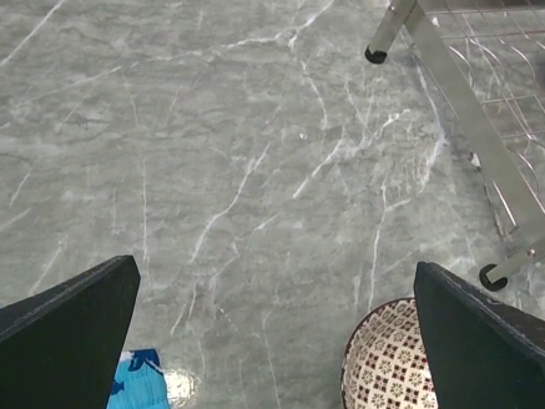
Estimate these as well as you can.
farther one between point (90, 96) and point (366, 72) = point (366, 72)
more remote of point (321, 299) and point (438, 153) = point (438, 153)
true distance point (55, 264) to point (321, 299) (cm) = 20
